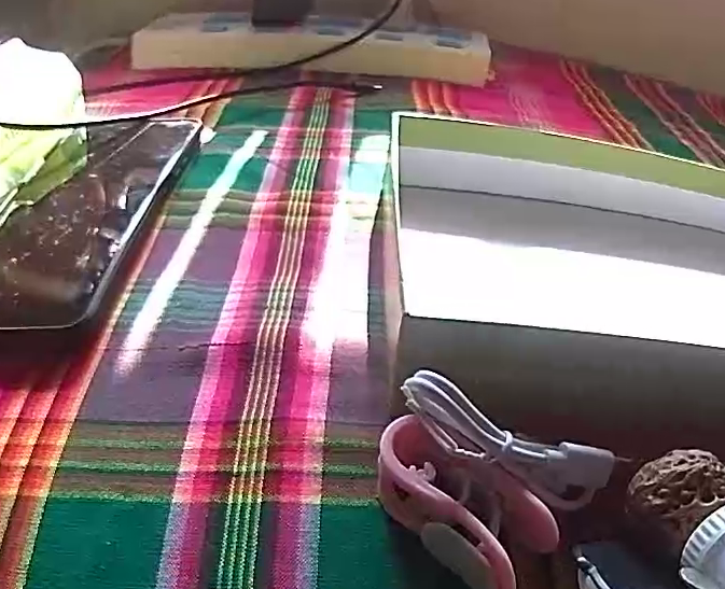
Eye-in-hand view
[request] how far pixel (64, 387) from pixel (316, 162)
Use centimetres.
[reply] Around 17.1cm.
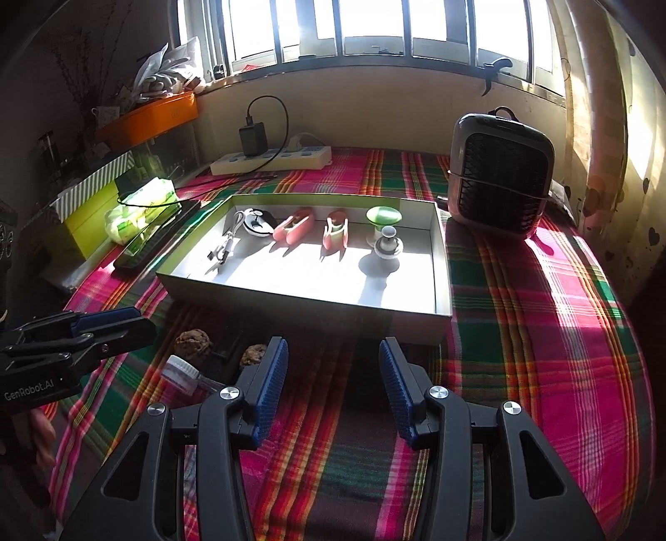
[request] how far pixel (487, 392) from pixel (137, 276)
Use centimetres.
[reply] Around 37.8cm.
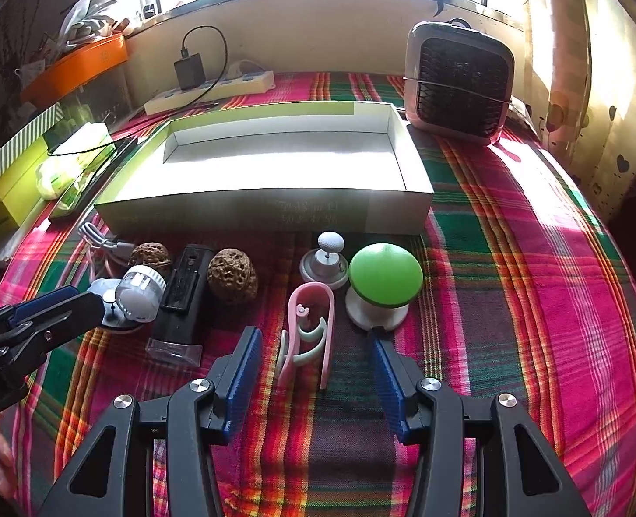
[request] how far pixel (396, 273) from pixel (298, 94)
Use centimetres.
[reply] Around 36.5cm.
